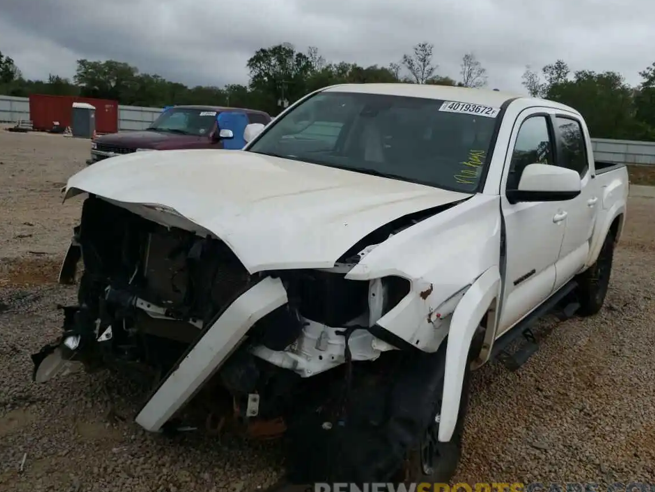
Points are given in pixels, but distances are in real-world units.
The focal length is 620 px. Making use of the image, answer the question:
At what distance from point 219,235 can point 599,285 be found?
4.35 m

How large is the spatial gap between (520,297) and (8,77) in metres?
69.3

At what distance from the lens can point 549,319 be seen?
546cm

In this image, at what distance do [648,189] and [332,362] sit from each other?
22837 millimetres

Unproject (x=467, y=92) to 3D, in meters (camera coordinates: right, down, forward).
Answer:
(0.90, -0.98, 3.98)

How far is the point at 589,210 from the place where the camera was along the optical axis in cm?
465

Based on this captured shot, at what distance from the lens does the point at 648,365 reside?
4568 millimetres

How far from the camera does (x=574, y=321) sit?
18.1ft

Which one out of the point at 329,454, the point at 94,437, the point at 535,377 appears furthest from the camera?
the point at 535,377

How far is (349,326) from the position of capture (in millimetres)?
2344

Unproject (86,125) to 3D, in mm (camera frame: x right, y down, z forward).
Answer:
(-11208, -5630, 28844)

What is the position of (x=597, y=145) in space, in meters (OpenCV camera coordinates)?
(13.67, -5.09, 31.41)

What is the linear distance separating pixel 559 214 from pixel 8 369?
342 cm

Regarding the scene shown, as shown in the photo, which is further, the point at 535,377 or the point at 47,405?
the point at 535,377

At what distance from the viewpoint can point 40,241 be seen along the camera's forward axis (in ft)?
21.4

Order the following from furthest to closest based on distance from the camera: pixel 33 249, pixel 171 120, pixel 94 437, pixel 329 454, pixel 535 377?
pixel 171 120, pixel 33 249, pixel 535 377, pixel 94 437, pixel 329 454

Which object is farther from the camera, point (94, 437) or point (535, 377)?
point (535, 377)

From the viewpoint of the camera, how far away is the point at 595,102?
1736 inches

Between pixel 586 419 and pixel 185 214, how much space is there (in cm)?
268

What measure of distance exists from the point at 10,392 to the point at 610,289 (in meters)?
5.82

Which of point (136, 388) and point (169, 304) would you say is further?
point (136, 388)

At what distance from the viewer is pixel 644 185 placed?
24034mm

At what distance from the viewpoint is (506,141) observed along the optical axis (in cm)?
343
